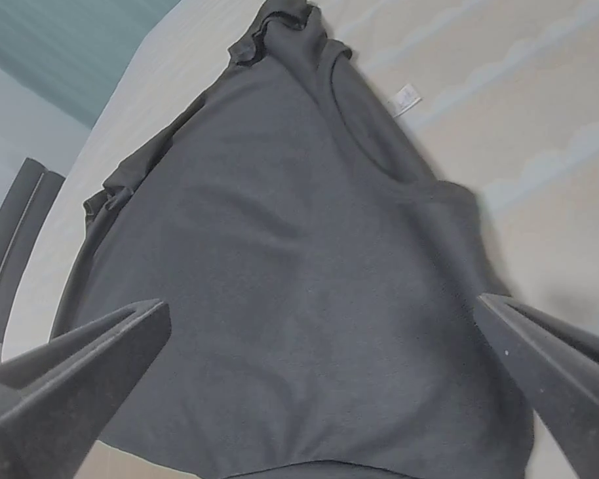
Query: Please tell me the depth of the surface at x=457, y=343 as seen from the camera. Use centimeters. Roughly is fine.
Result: Its depth is about 15 cm.
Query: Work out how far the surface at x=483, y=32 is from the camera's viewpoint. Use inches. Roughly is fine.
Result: The camera is 7 in from the surface at x=483, y=32.
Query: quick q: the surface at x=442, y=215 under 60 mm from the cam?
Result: Nope
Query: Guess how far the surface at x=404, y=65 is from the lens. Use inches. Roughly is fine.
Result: I'd estimate 9 in.
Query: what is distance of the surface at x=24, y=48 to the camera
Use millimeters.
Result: Roughly 1639 mm.
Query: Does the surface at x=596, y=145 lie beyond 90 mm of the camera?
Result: Yep
